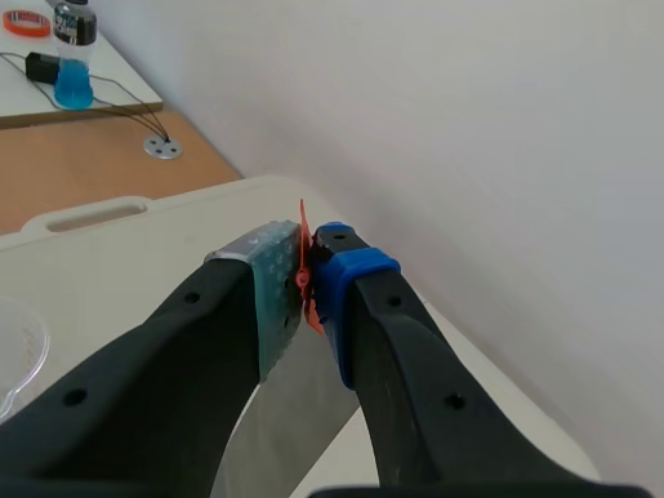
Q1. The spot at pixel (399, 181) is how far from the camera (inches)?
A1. 29.7 in

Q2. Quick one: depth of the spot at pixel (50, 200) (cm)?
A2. 81.5 cm

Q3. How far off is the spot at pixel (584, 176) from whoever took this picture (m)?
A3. 0.563 m

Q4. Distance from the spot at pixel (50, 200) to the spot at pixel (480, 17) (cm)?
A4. 69.5 cm

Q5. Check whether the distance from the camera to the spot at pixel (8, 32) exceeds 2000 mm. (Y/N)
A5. N

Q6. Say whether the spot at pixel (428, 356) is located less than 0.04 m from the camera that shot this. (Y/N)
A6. N

